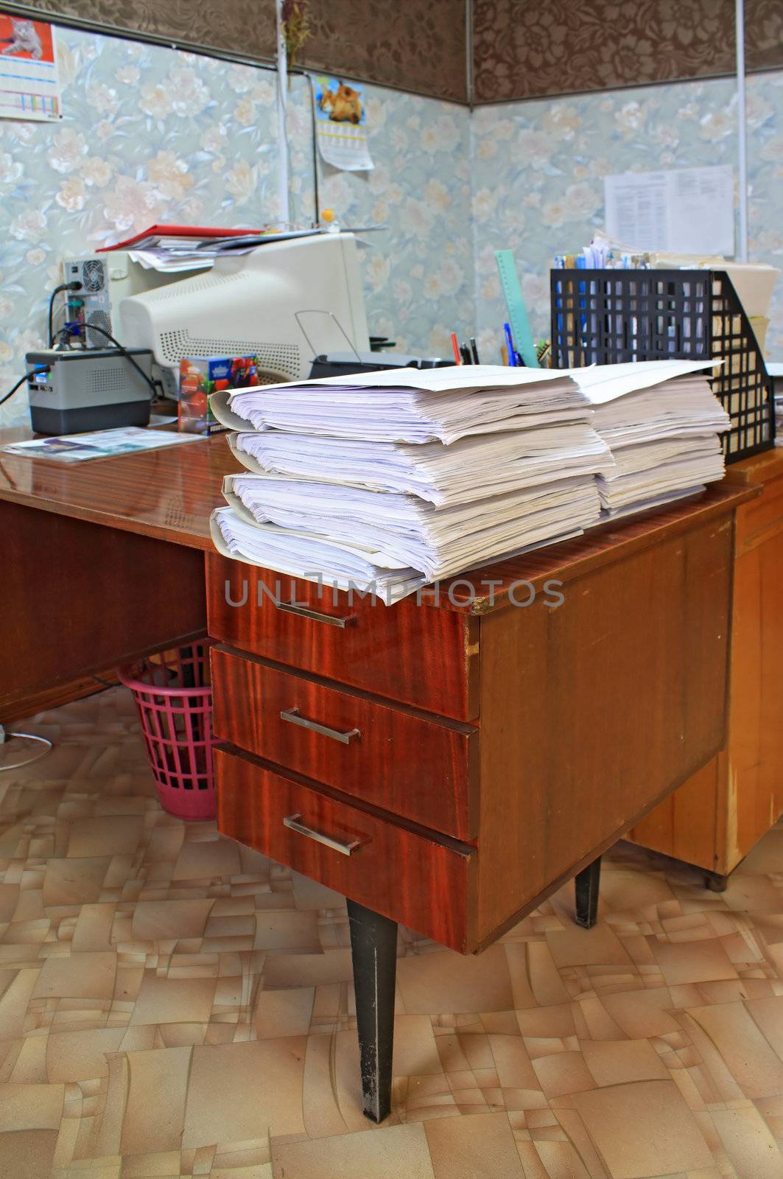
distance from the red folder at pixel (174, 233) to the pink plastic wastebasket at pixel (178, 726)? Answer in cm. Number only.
79.6
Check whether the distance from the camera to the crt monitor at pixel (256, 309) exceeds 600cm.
No
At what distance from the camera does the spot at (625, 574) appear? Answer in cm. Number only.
176.4
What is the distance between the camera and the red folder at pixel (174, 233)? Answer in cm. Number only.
256.9
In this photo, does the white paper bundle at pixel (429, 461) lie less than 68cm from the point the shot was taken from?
No
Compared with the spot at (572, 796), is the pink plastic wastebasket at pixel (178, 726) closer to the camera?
No
